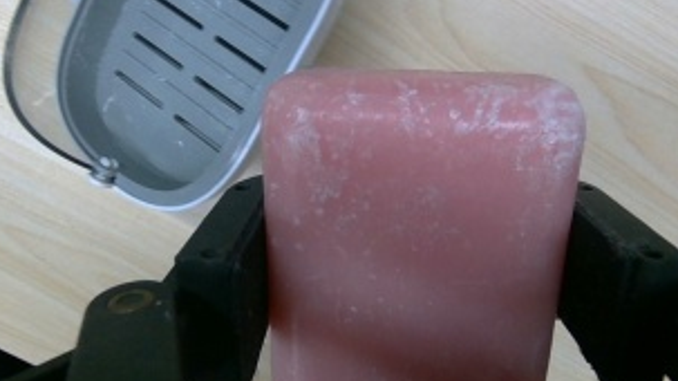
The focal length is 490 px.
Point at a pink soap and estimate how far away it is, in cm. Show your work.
Position in the image: (421, 162)
Endpoints: (271, 258), (562, 258)
Apparent size = 562 - 271 = 291 px
True size ≈ 4.8 cm
Distance from the camera = focal length * true size / apparent size = 490 * 4.8 / 291 = 8.1 cm
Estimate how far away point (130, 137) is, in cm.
18.8
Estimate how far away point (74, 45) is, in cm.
17.8
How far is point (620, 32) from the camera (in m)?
0.200
